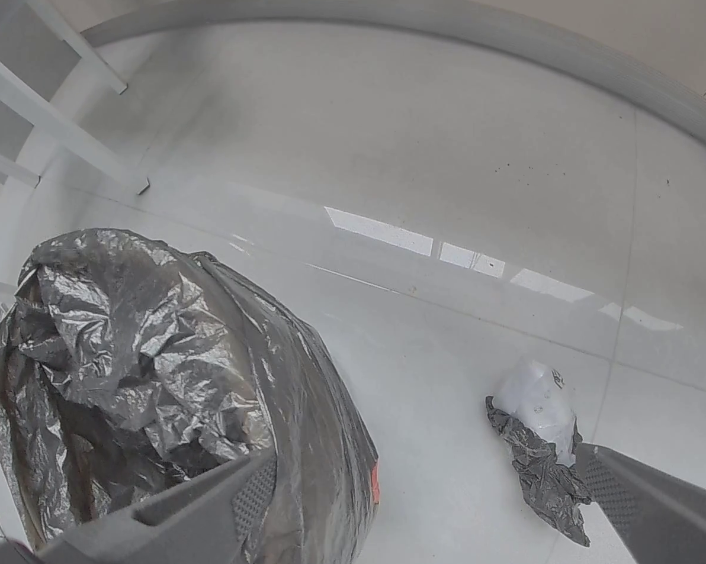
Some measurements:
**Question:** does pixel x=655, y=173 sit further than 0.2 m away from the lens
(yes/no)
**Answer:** yes

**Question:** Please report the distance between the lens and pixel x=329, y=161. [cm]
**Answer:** roughly 41.5 cm

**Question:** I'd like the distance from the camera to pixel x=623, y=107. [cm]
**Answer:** roughly 35.1 cm

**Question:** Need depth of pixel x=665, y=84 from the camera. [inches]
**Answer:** roughly 10.5 in

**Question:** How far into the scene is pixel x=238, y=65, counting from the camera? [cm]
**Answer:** roughly 51.8 cm

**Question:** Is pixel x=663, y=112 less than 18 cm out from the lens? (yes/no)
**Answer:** no

